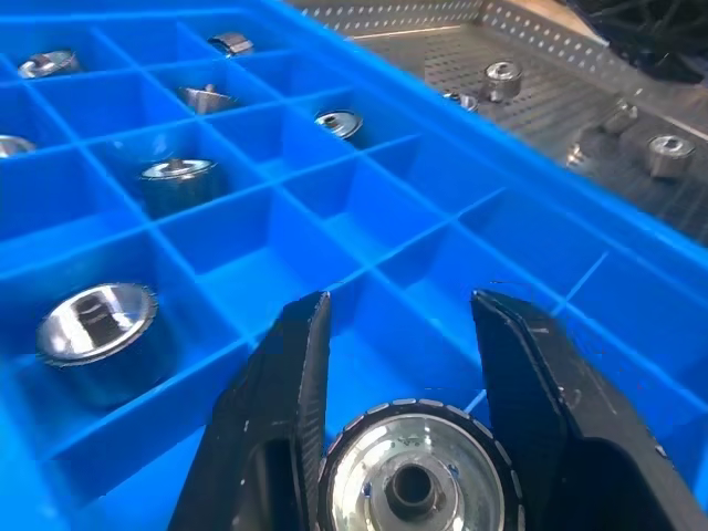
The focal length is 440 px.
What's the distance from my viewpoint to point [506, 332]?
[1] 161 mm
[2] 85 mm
2
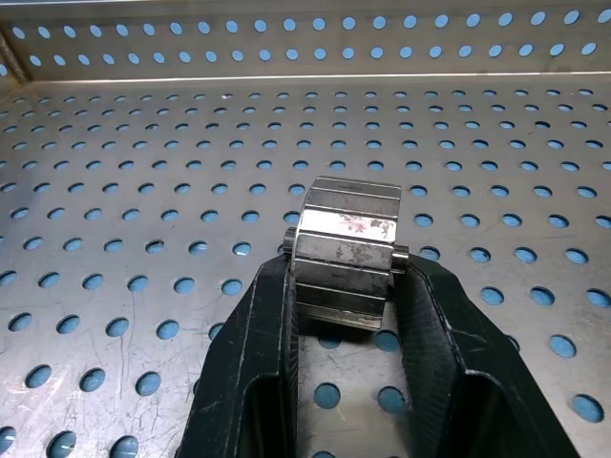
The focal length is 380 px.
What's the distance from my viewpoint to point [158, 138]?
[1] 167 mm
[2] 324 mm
1
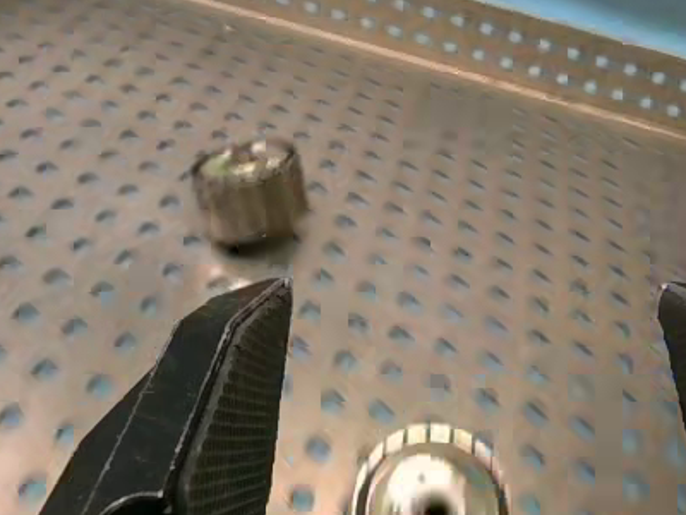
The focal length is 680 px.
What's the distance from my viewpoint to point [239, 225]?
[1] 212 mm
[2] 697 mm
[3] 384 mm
1
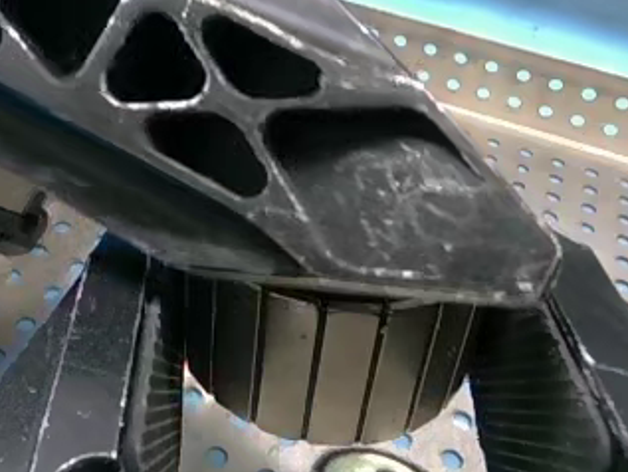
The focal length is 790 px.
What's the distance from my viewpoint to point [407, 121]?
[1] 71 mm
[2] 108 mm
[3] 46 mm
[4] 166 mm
1
